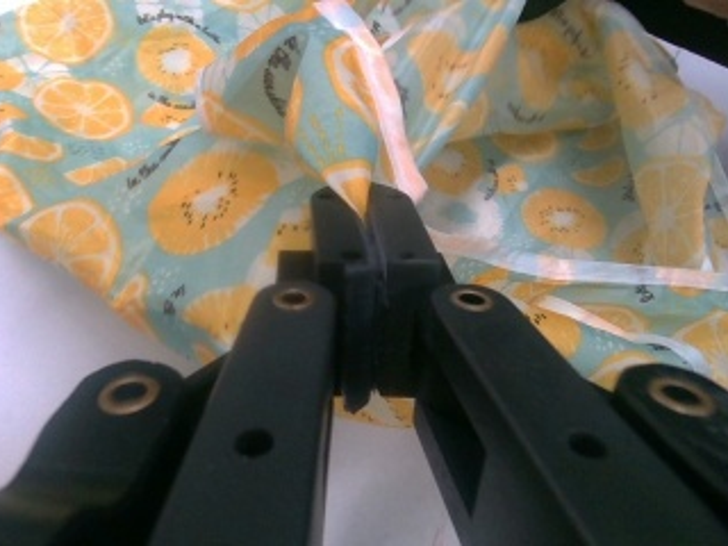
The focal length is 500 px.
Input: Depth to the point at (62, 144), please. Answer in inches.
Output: 8.6 in
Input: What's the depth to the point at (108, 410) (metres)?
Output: 0.058 m
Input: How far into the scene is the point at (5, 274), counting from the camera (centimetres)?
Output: 20.6 cm
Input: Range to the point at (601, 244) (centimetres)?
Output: 25.3 cm
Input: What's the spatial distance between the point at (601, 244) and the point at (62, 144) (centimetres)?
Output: 26.4 cm
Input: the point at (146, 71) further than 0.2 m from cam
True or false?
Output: true
